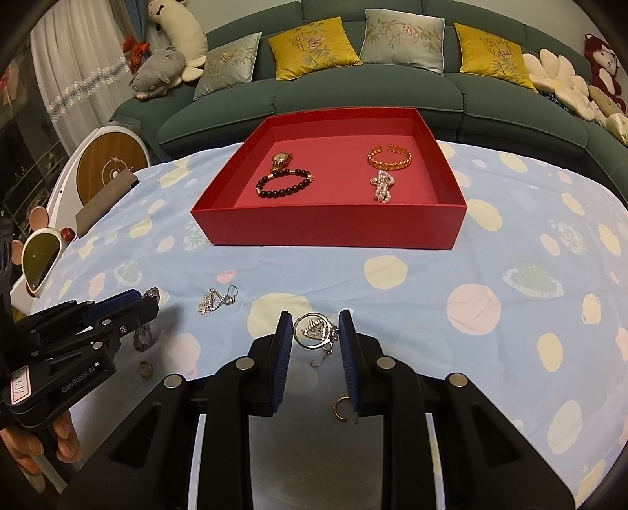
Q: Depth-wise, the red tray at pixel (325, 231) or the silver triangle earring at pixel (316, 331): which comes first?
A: It's the silver triangle earring.
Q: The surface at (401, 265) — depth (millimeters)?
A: Estimated at 189 mm.
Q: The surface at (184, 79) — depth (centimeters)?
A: Close to 102.7 cm.
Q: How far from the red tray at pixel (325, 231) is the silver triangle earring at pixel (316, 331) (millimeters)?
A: I'd say 81 mm.
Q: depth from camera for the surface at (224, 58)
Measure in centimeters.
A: Close to 95.8 cm.
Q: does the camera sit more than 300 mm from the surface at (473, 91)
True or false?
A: true
